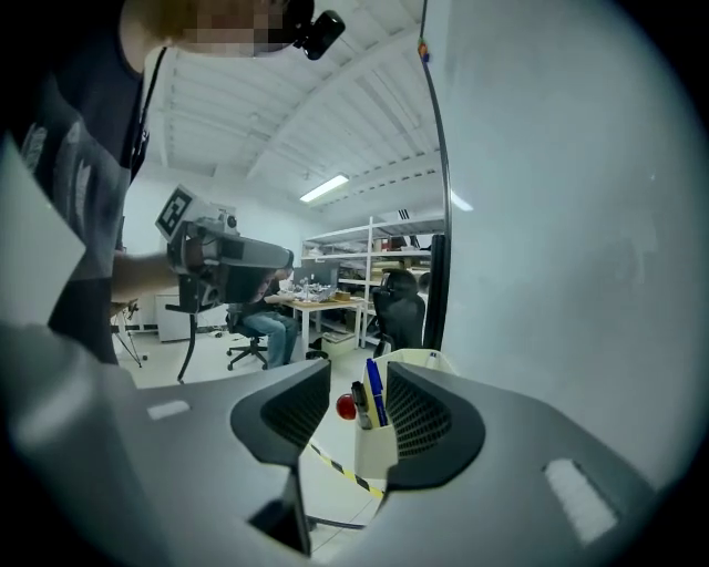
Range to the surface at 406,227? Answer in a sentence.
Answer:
Seen from the camera, the surface at 406,227 lies at a depth of 2.16 meters.
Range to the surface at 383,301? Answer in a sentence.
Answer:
The surface at 383,301 appears at a camera distance of 1.15 meters.
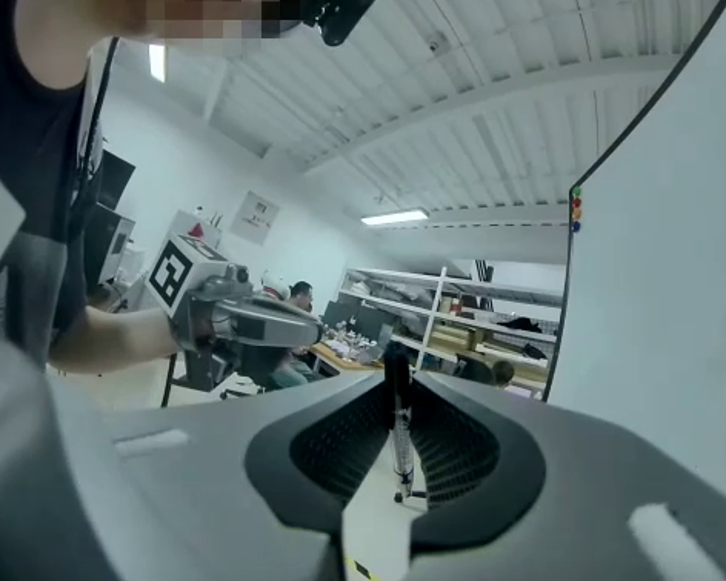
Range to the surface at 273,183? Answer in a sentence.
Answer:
Seen from the camera, the surface at 273,183 lies at a depth of 2.76 meters.
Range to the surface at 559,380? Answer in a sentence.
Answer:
The surface at 559,380 appears at a camera distance of 0.37 meters.
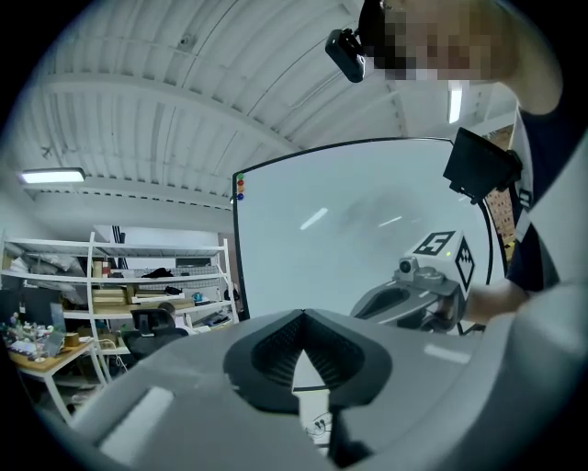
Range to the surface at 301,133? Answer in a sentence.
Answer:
Seen from the camera, the surface at 301,133 lies at a depth of 1.45 meters.
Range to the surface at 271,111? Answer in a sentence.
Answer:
The surface at 271,111 appears at a camera distance of 1.12 meters.
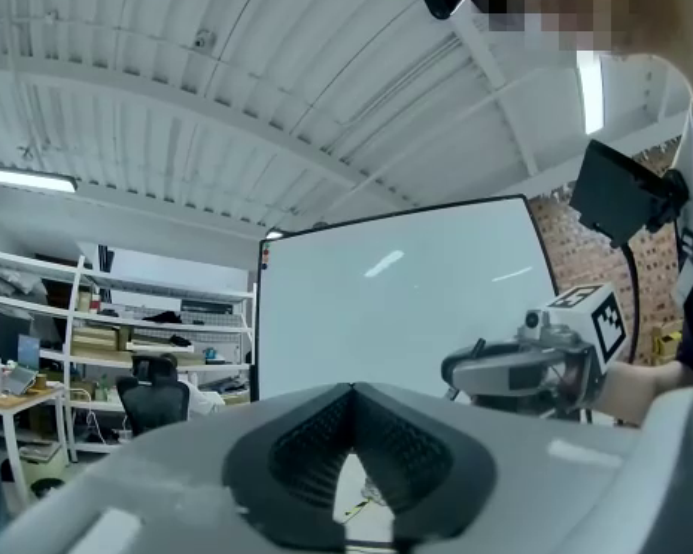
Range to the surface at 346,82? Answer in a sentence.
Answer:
Seen from the camera, the surface at 346,82 lies at a depth of 1.19 meters.
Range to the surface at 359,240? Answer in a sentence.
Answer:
The surface at 359,240 appears at a camera distance of 0.84 meters.
